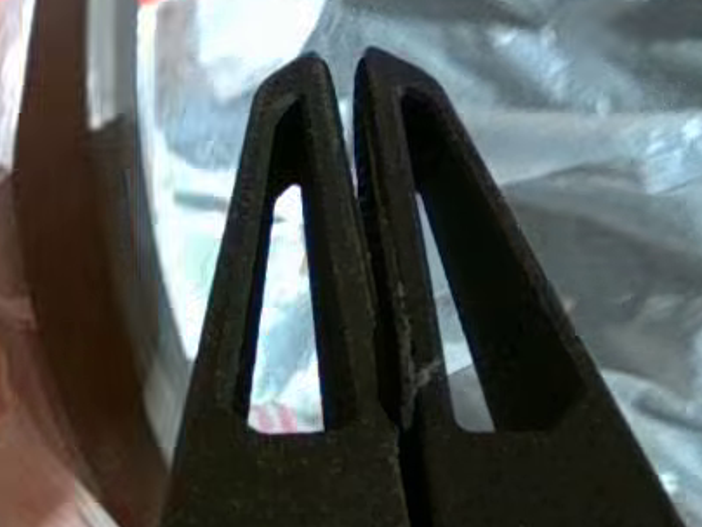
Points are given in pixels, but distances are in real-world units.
What's the spatial distance between point (x=96, y=313) and point (x=23, y=416)? 1.7 centimeters
Can you measure point (x=99, y=367) to point (x=304, y=138)? 4.2 centimeters
If I'm looking through this camera, how far away is point (x=96, y=313)? 13.2 centimeters
Which is nearest the camera out of point (x=304, y=138) and point (x=56, y=376)? point (x=304, y=138)
From the camera, how far is point (x=99, y=367)? 13.3 centimeters
Along the viewing direction, how far away is point (x=63, y=2)? 12.6 centimeters
